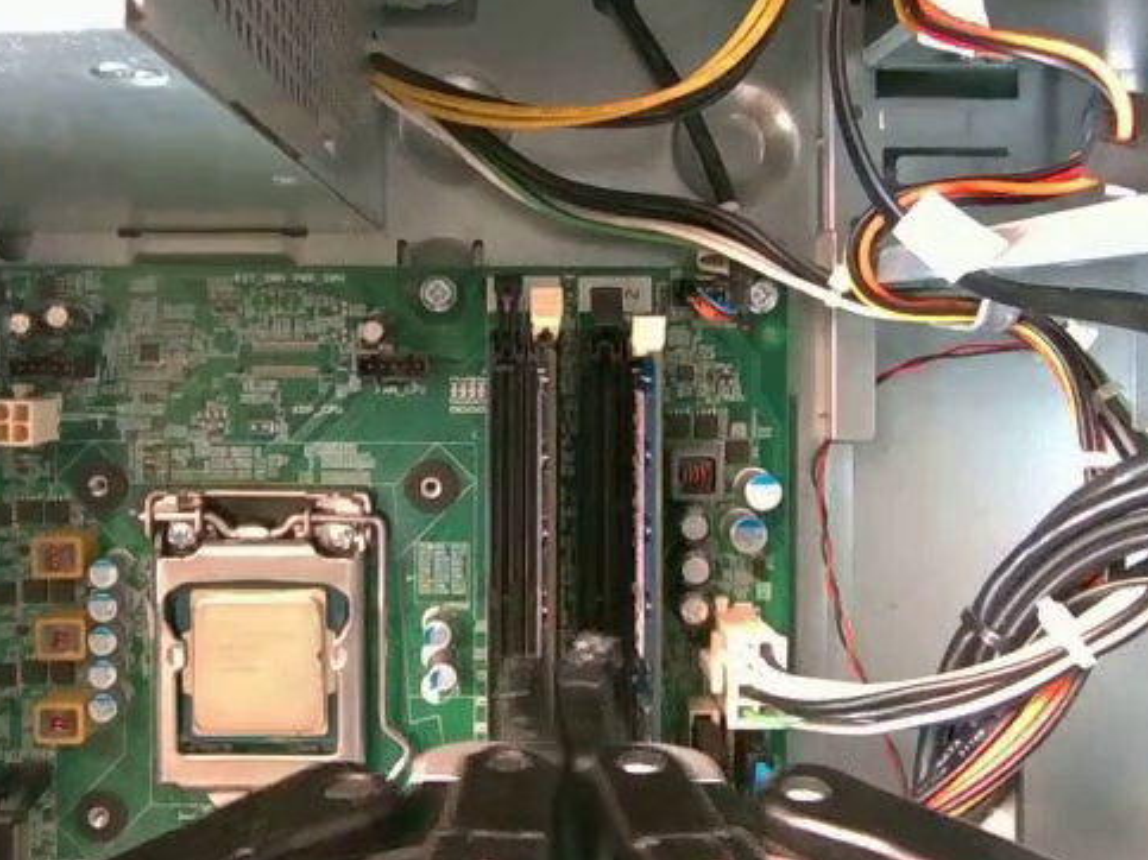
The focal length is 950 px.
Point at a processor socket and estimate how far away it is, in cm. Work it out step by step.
Position in the image: (257, 659)
Edges: (257, 590), (257, 737)
Size in pixels = 737 - 590 = 147 px
Real size ≈ 3.2 cm
Depth = focal length × real size / size in pixels = 950 × 3.2 / 147 = 20.7 cm
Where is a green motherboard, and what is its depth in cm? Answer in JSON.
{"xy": [312, 414], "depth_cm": 21.1}
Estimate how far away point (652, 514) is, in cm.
18.9
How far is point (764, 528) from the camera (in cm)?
20.4
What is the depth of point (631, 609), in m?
0.189
